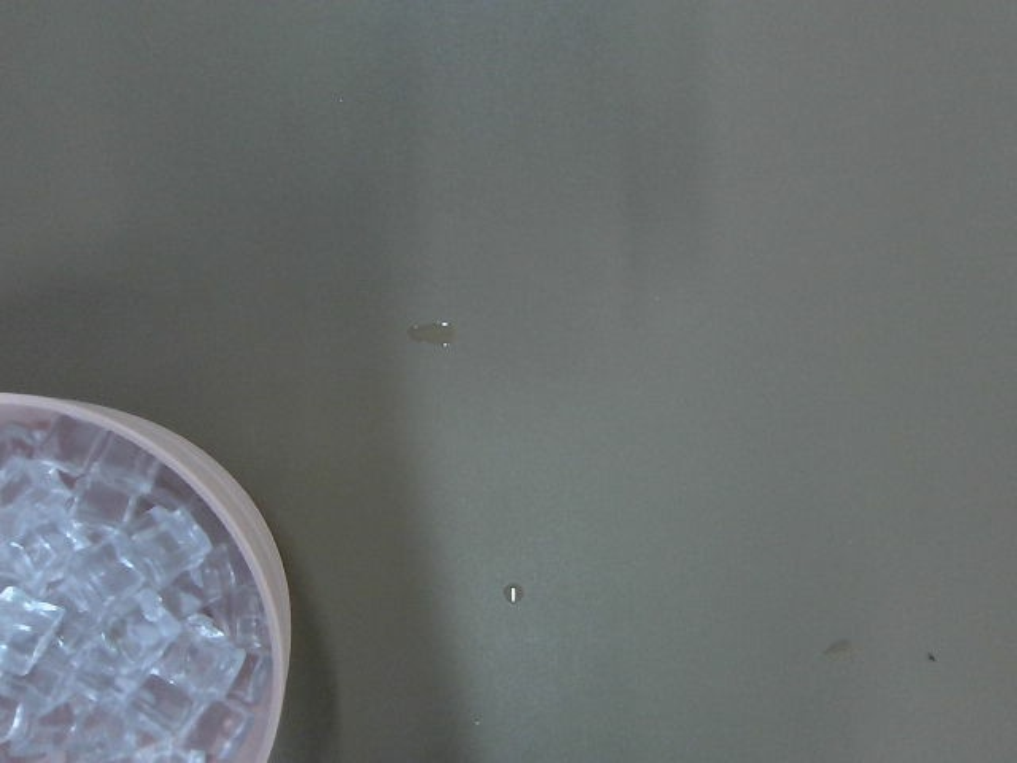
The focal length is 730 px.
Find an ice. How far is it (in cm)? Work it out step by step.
Pixel: (170, 544)
Edges: (138, 562), (194, 522)
Size in pixels = sqrt((194 - 138)**2 + (562 - 522)**2) = 69 px
Physical size ~ 2.8 cm
Distance from the camera = focal length * physical size / size in pixels = 730 * 2.8 / 69 = 29.6 cm
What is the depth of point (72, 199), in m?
0.35
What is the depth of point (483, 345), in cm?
36.0
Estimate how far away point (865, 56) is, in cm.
34.9
